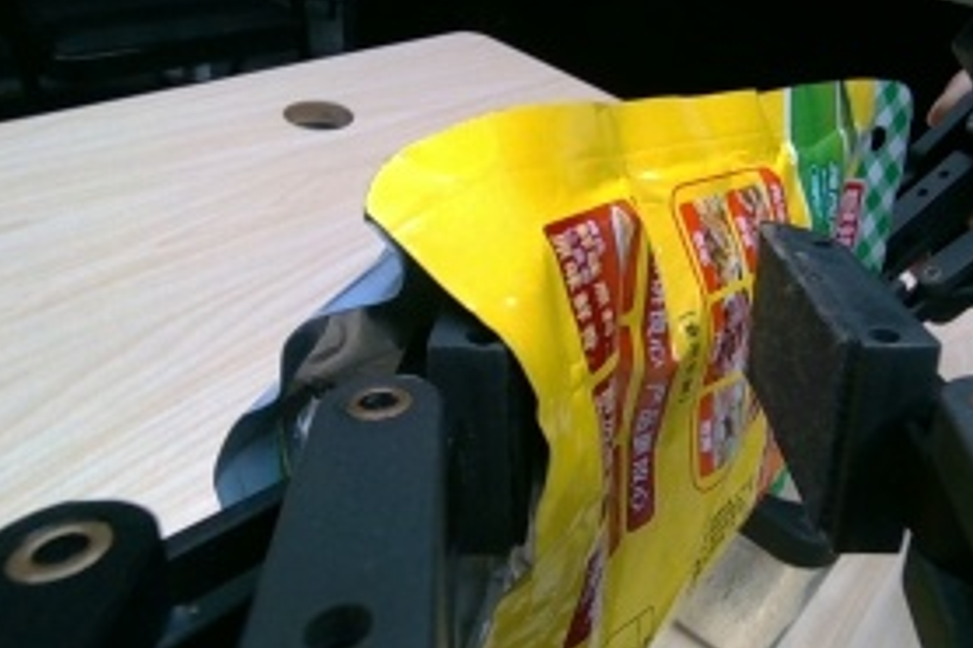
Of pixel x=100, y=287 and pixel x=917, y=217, pixel x=917, y=217 is higher.
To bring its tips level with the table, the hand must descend twenty centimetres.
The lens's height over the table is twenty-seven centimetres.
